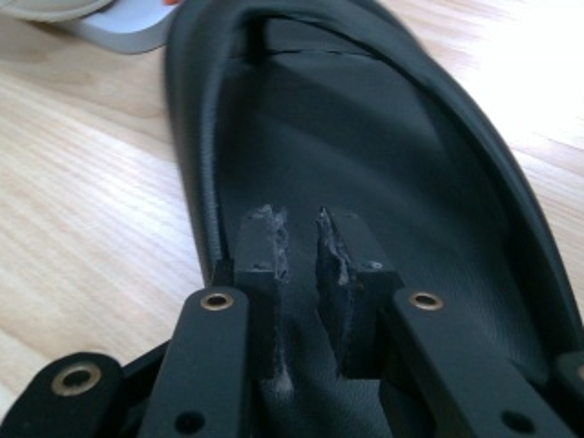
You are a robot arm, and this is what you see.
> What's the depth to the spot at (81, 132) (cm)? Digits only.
18
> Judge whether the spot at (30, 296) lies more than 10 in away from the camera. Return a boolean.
false
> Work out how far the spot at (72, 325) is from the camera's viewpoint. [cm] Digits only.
14
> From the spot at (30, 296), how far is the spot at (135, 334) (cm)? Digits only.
5
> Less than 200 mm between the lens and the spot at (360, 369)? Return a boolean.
true
